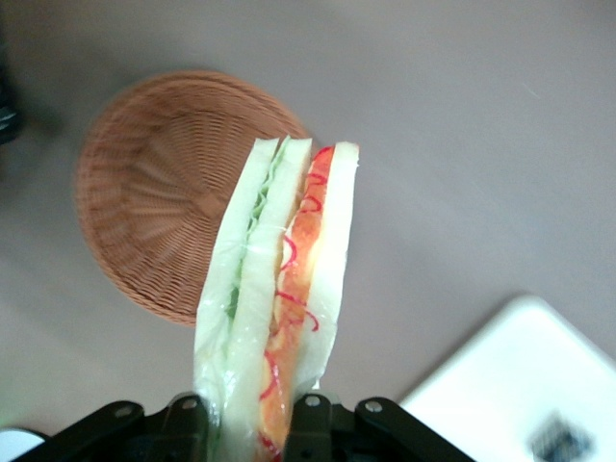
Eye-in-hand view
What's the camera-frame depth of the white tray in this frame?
Close to 0.497 m.

